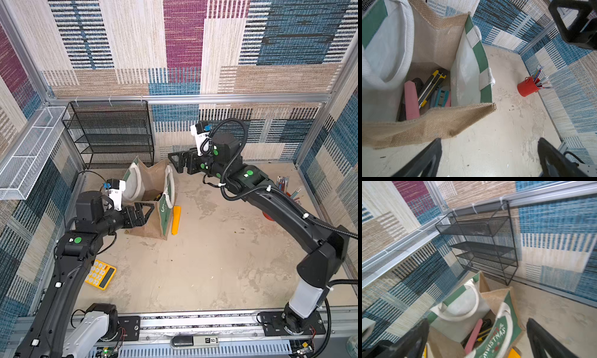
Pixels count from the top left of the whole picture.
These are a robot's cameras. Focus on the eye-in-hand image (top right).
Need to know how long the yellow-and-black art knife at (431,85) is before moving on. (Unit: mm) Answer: Around 135 mm.
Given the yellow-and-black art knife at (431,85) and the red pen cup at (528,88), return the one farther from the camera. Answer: The red pen cup.
